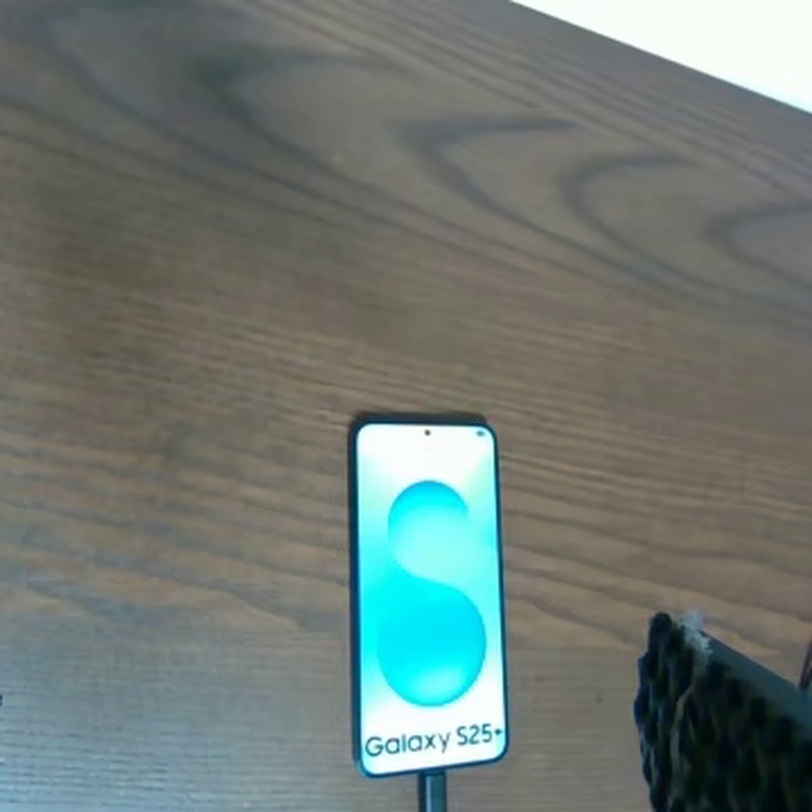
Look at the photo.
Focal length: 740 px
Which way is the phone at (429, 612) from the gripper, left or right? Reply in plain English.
The phone at (429, 612) is positioned to the gripper's right.
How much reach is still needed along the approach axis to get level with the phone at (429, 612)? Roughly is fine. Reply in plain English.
Ignoring sideways offset, the phone at (429, 612) is ahead of the fingertips along the gripper's axis by 19 cm.
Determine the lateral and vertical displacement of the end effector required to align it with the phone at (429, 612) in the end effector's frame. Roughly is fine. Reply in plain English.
To center the phone at (429, 612) on the tool axis, the gripper moves 5 cm right and 16 cm down.
